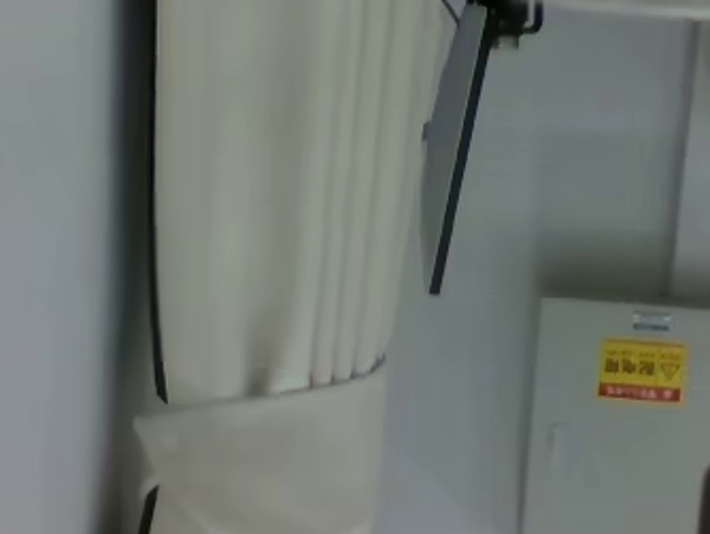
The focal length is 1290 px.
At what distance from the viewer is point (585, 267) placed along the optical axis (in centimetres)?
359.1

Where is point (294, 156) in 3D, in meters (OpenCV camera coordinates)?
(-0.037, -0.067, 0.775)

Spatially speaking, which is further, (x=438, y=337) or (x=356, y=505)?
(x=438, y=337)

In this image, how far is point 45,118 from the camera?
2.108 ft

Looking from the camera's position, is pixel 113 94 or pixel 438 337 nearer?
pixel 113 94

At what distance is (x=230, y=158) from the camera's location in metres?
0.77

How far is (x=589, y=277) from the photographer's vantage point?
3.59m

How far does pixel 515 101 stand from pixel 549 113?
9.9 cm

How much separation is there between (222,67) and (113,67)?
0.06 metres

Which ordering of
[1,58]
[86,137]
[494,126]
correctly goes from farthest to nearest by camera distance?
[494,126] → [86,137] → [1,58]

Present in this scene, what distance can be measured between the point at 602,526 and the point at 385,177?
3057 mm

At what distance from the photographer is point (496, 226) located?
11.859 ft

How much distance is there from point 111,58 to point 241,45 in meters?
0.07

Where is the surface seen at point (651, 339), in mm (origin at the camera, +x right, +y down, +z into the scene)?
(814, 198, 3588)

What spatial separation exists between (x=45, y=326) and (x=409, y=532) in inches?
127.38

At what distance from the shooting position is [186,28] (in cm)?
74.8

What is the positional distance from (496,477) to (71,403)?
3.09 m

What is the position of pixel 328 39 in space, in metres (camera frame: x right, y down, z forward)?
(-0.016, -0.134, 0.754)

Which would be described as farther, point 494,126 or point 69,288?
point 494,126

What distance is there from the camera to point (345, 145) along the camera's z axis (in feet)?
2.59

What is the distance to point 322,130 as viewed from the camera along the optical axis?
77.3 centimetres

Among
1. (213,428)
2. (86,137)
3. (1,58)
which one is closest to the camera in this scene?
(1,58)

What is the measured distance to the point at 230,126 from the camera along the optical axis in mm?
766
